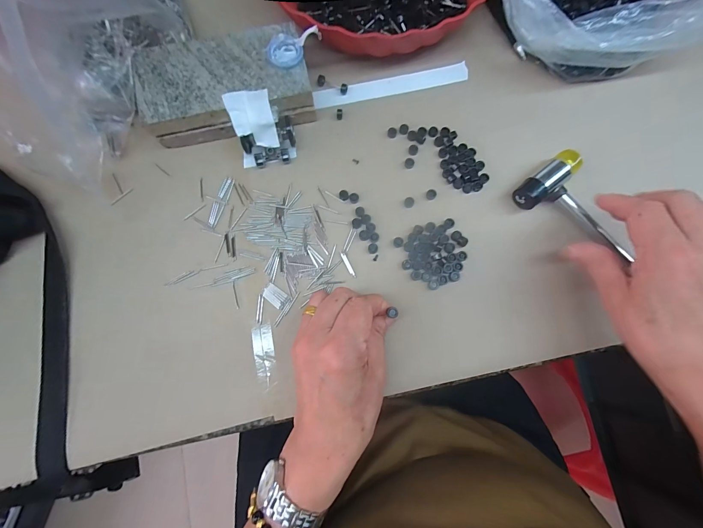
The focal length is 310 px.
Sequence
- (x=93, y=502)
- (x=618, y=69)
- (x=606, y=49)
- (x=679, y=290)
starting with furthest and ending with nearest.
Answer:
(x=93, y=502) → (x=618, y=69) → (x=606, y=49) → (x=679, y=290)

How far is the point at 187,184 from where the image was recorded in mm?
295

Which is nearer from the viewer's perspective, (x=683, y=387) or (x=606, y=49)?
(x=683, y=387)

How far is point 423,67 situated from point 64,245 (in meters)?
0.387

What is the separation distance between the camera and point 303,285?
276 millimetres

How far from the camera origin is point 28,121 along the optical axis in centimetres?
22.1

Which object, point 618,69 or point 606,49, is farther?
point 618,69

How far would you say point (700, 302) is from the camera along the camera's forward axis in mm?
184

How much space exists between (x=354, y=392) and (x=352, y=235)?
0.136 meters

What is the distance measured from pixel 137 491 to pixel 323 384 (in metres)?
1.231

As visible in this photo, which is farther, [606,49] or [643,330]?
[606,49]

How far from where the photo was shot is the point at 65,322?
0.266m

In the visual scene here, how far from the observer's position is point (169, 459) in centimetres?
107.3

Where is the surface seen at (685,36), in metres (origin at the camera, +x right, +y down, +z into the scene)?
(0.292, -0.199, 0.273)

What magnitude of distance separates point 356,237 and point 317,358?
4.77 inches

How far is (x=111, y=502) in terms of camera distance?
0.948 m

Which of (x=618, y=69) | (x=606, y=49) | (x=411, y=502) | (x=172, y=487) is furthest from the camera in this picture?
(x=172, y=487)

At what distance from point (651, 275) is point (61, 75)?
463 mm

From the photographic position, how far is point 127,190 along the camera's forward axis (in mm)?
293

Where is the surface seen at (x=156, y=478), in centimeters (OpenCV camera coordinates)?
(-65.9, 72.2, 104.9)

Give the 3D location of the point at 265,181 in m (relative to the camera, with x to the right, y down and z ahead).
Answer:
(-0.081, -0.078, 0.295)

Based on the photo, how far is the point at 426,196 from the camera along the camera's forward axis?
292 mm

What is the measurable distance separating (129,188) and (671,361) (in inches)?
17.35
